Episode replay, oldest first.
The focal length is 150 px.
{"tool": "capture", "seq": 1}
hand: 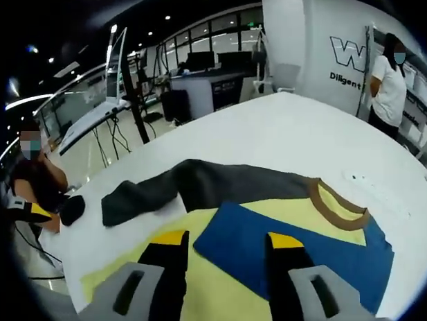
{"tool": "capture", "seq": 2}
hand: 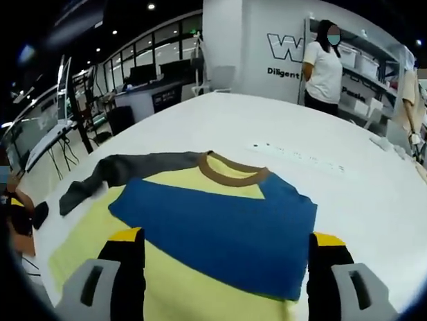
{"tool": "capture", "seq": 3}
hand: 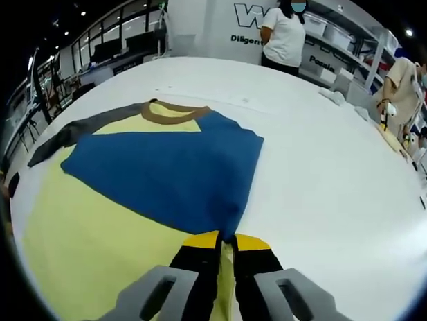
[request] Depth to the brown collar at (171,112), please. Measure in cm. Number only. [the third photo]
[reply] 24.1
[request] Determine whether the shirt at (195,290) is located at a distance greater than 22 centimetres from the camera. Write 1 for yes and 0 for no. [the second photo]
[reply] 0
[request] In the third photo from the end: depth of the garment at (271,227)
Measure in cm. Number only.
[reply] 16.7
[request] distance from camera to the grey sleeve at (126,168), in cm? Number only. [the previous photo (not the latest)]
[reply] 27.0
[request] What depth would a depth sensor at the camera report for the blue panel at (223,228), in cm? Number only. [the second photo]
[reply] 17.1
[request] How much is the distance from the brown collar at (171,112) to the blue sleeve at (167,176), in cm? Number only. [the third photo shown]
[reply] 13.8
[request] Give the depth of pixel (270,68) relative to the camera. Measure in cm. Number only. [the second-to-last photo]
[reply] 189.8
